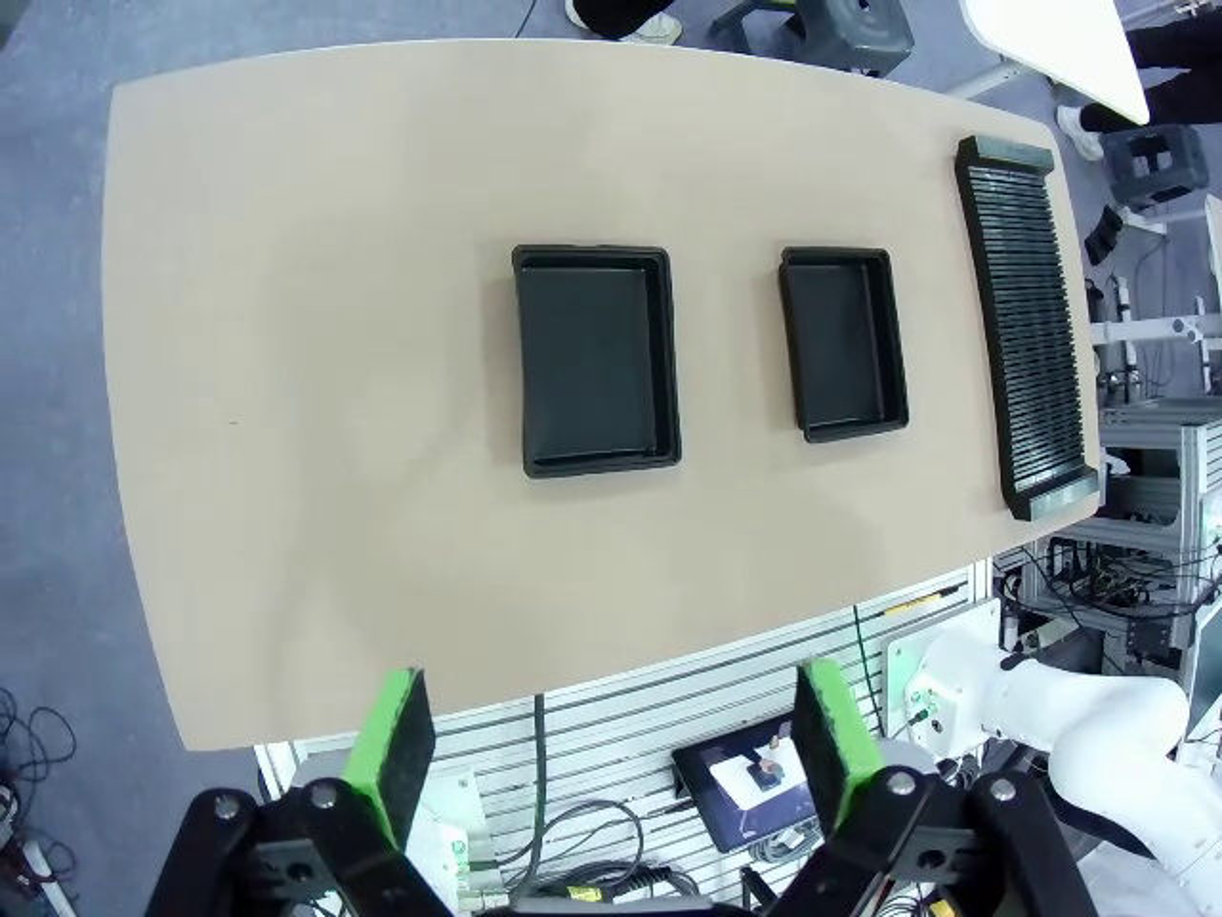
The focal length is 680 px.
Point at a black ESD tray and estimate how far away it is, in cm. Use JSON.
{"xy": [596, 310], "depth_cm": 58.7}
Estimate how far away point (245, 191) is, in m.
0.480
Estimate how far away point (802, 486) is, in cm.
67.0
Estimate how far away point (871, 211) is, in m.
0.681
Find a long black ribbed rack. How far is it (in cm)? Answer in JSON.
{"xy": [1016, 253], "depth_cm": 73.9}
